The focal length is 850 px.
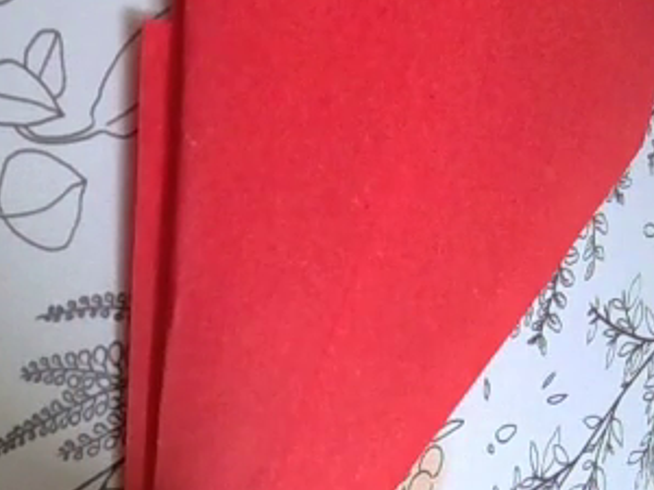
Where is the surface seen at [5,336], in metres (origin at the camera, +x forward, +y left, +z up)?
(0.075, 0.029, -0.008)

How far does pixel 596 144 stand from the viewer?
14.3 cm

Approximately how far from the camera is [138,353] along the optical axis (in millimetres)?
85

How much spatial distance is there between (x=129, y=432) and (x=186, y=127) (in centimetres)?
3.2

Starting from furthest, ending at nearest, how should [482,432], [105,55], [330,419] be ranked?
[482,432] → [330,419] → [105,55]

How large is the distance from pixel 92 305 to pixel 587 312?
9.4 cm

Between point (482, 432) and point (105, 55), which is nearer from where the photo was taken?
point (105, 55)

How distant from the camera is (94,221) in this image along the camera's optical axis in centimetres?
8.0

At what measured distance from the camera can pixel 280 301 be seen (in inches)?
3.81

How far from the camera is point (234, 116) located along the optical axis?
9.0 cm

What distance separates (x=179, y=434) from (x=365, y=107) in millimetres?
44

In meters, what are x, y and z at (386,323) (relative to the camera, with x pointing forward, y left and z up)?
(0.111, -0.007, -0.010)

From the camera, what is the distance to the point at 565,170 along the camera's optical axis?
0.138 meters

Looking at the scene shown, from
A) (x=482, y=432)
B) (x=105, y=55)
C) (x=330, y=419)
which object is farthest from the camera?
(x=482, y=432)

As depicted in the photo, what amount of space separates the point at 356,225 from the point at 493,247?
2.9cm

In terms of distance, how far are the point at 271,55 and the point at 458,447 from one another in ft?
0.213

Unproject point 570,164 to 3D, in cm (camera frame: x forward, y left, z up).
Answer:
(13.8, -3.7, 1.2)

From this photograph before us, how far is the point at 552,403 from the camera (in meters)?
0.143

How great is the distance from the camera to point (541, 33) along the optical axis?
128mm

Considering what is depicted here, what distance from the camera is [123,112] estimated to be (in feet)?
0.269

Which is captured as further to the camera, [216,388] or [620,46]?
[620,46]
